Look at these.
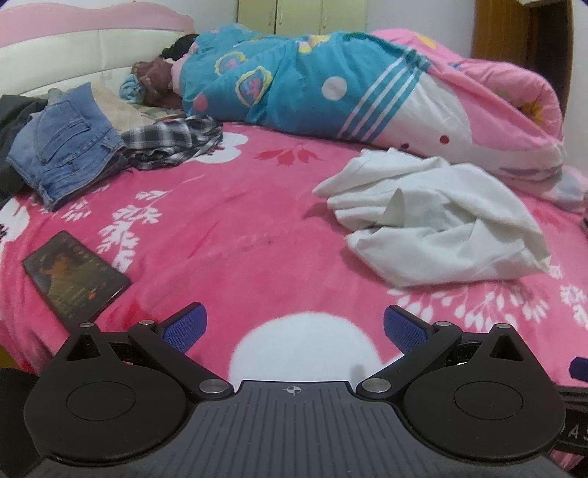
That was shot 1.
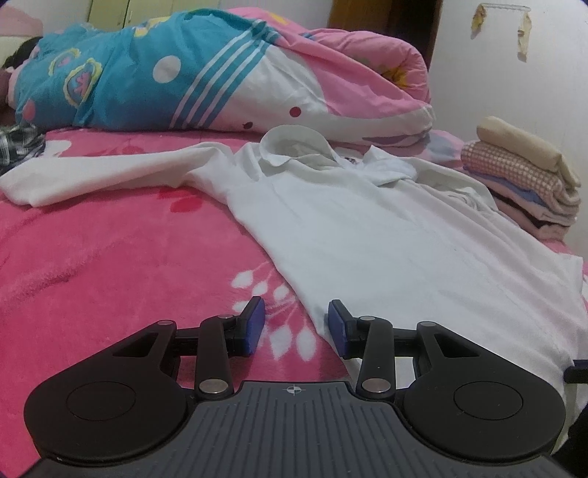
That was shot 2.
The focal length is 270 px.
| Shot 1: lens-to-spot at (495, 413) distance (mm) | 41 |
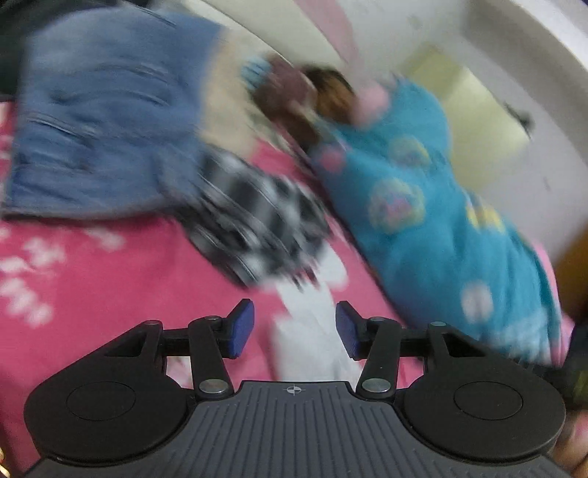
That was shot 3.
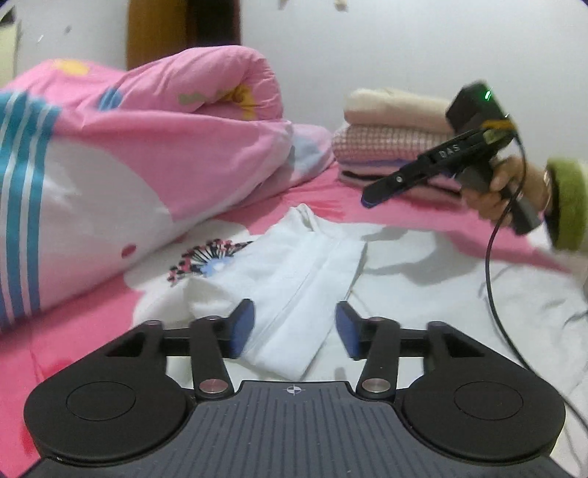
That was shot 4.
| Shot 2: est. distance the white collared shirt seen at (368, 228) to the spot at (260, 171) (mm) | 147 |
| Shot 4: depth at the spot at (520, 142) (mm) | 214 |
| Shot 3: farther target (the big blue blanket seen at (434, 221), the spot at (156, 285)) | big blue blanket seen at (434, 221) |
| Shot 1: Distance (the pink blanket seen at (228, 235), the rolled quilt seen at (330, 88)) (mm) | 438 |
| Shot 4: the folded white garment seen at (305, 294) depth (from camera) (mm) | 253 |
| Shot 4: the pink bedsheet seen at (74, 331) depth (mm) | 202 |
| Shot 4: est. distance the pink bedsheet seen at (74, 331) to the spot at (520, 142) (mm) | 515 |
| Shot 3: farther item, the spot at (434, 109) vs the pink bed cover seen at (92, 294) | spot at (434, 109) |
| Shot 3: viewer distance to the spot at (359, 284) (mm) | 437 |
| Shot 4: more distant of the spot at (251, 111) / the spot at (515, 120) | spot at (515, 120) |
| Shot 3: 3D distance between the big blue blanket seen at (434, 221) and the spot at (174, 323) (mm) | 462 |
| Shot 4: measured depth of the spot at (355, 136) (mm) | 500 |
